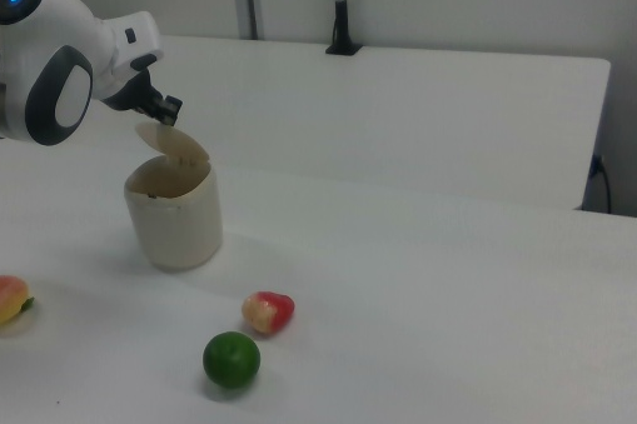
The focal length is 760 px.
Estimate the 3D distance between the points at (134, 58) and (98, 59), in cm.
4.6
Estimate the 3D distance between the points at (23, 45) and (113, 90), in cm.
15.6
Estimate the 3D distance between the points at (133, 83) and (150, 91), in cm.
4.0
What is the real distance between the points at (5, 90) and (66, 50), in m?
0.080
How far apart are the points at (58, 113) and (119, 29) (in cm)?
16.1
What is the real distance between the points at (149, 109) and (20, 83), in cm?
26.2
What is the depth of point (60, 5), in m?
0.823
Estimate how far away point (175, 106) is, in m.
1.026
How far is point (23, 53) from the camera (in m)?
0.812
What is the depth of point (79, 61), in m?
0.849
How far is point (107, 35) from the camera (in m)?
0.905
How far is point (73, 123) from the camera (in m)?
0.858
